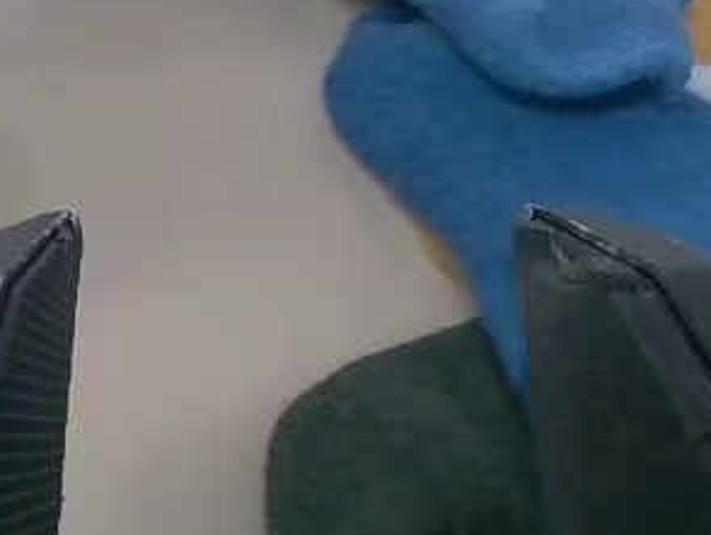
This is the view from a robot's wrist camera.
1. Find out if the surface at column 390, row 528 is farther than 280 millimetres from the camera
True or false?
false
2. nearer the camera? the surface at column 441, row 463 or the surface at column 262, row 98
surface at column 441, row 463
3. The surface at column 332, row 313 is it farther from camera than the surface at column 37, row 284? True or false?
true
4. the depth at the surface at column 579, row 190? Use millimeters. A rough figure will do. Number only.
219
